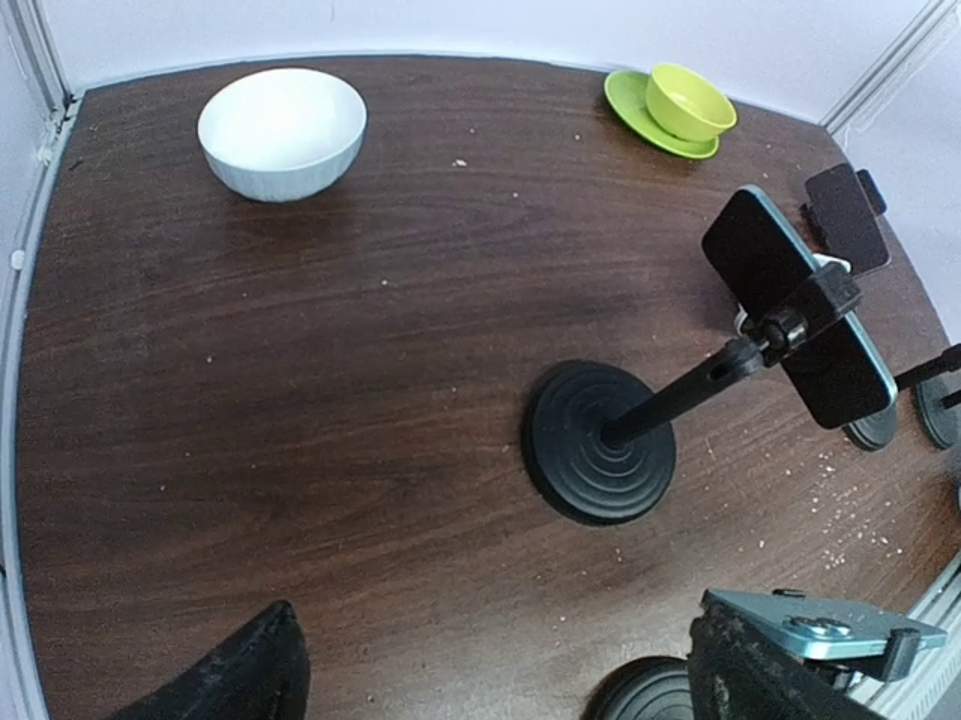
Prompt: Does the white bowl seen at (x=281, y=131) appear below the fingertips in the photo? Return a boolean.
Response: False.

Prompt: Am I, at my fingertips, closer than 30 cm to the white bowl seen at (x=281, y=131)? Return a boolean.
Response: false

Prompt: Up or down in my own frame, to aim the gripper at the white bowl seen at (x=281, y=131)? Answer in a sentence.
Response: In gripper coordinates, pointing straight at the white bowl seen at (x=281, y=131) requires the gripper to move up.

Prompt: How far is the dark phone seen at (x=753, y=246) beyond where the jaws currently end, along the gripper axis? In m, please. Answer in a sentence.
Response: The approach-axis offset between the TCP and the dark phone seen at (x=753, y=246) is 0.204 m.

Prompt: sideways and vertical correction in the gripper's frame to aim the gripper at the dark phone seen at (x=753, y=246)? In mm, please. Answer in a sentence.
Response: The in-plane displacement from the gripper axis to the dark phone seen at (x=753, y=246) amounts to 145 mm to the right and 47 mm up.

